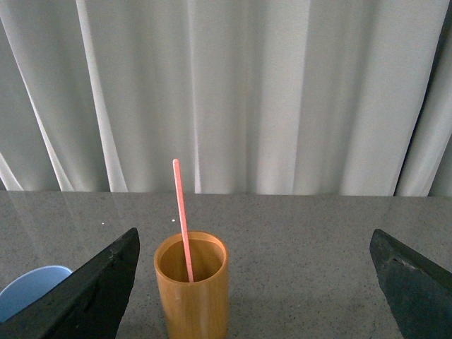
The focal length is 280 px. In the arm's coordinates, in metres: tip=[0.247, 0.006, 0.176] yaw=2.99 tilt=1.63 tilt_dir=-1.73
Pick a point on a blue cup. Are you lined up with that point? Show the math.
Blue cup: at (32, 285)
Going straight down, the gripper lands: below the image
Offset right in the image ≈ -0.239 m
Offset up in the image ≈ 0.150 m
Image right, in the arm's axes = (cos(yaw), sin(yaw)) = (cos(2.99), sin(2.99)) = (-0.989, 0.151)
Image up, in the arm's axes = (-sin(yaw), cos(yaw)) = (-0.151, -0.989)
Move = offset right × image right + offset up × image up = -0.239 × (-0.989, 0.151) + 0.150 × (-0.151, -0.989) = (0.214, -0.184) m
New position = tip + move = (0.247, 0.006) + (0.214, -0.184) = (0.461, -0.178) m
Length of the move = √(0.214² + (-0.184)²) = 0.282 m
Lined up (within 0.02 m)? 0.282 ≥ 0.02, so no
